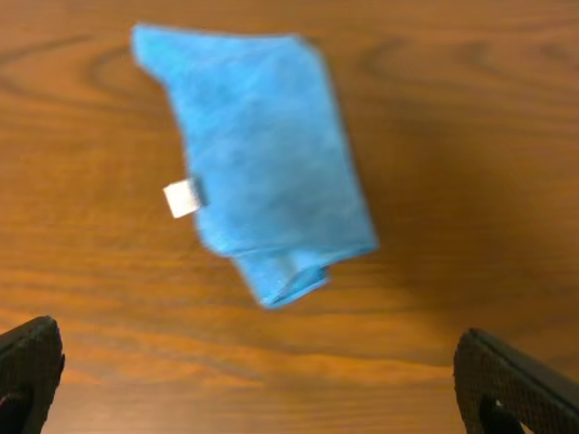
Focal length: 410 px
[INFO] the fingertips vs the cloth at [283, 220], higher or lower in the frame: lower
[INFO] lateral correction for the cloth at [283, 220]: right: 18 millimeters
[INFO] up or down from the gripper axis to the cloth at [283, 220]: down
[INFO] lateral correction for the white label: left: 59 millimeters
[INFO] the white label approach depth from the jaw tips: 215 millimeters
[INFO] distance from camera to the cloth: 300 millimeters
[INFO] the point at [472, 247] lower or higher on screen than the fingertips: higher
